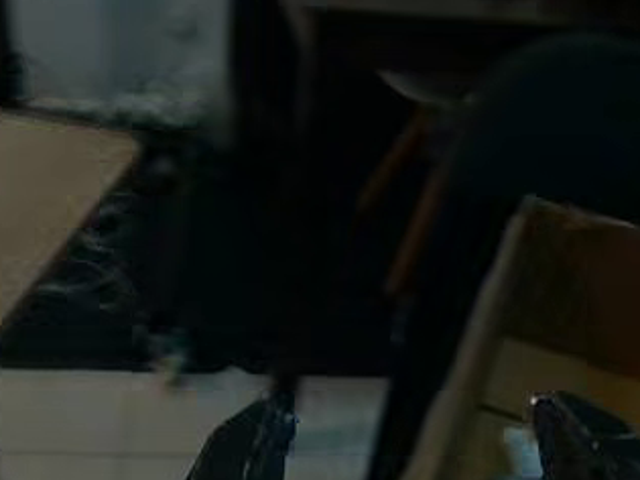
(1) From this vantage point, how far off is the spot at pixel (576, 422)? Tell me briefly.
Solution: From the lens, the spot at pixel (576, 422) is about 97 mm away.
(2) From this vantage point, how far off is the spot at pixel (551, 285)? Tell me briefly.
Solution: From the lens, the spot at pixel (551, 285) is about 851 mm away.
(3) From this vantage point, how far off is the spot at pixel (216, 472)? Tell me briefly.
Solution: From the lens, the spot at pixel (216, 472) is about 88 mm away.
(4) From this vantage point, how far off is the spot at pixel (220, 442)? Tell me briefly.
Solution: From the lens, the spot at pixel (220, 442) is about 94 mm away.
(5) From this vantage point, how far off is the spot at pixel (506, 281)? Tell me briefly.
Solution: From the lens, the spot at pixel (506, 281) is about 733 mm away.
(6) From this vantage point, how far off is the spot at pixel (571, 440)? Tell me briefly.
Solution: From the lens, the spot at pixel (571, 440) is about 97 mm away.
